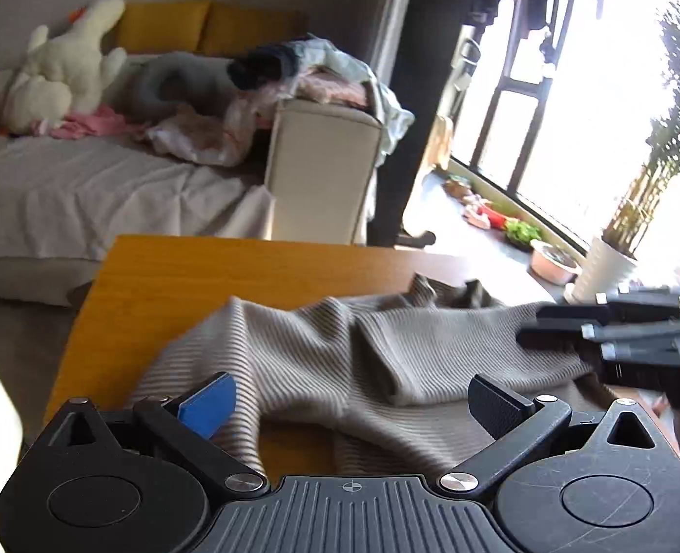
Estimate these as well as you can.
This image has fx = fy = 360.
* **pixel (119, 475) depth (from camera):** 6 centimetres
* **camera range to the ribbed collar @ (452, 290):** 38 centimetres
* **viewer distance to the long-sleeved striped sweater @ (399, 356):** 27 centimetres
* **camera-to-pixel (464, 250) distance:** 203 centimetres
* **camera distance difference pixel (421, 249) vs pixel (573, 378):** 158 centimetres
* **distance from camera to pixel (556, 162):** 239 centimetres
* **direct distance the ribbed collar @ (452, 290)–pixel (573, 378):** 16 centimetres
